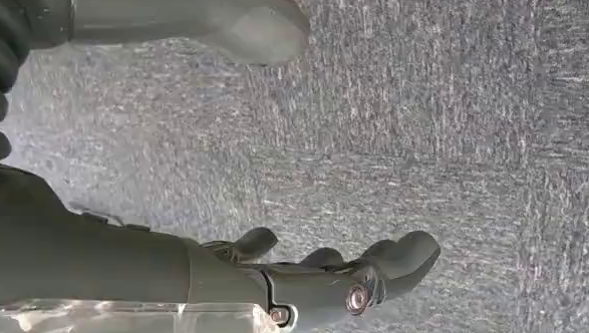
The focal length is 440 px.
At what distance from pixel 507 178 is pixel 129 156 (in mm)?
878

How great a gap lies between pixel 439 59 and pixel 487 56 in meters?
0.064

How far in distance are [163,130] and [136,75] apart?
0.435ft

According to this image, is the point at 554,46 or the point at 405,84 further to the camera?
the point at 405,84

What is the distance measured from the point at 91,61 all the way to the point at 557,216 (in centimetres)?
103.1

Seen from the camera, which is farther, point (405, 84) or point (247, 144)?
point (247, 144)

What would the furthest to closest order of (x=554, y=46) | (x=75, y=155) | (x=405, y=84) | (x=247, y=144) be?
1. (x=75, y=155)
2. (x=247, y=144)
3. (x=405, y=84)
4. (x=554, y=46)

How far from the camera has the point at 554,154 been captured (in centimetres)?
57.5

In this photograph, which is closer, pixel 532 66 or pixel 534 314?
pixel 532 66

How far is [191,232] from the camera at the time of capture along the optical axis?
1090 mm

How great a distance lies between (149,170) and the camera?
1.093 metres

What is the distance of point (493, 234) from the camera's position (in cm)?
66.5

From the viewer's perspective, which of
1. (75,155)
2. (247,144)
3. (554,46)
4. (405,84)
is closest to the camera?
(554,46)

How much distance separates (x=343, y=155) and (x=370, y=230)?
0.488 feet

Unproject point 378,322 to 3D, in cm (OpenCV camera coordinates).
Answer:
(17.3, 32.0, 86.6)

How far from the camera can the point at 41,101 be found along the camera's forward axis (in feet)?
4.123

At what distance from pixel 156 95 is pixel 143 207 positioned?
333mm

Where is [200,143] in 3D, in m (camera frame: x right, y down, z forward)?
(-0.203, -0.048, 0.957)

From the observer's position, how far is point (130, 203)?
1189mm

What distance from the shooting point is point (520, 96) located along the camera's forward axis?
1.882ft

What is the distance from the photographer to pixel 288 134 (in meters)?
0.817

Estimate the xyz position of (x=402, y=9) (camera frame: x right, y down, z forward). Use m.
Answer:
(0.155, -0.223, 0.620)

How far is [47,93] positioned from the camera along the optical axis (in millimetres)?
1224
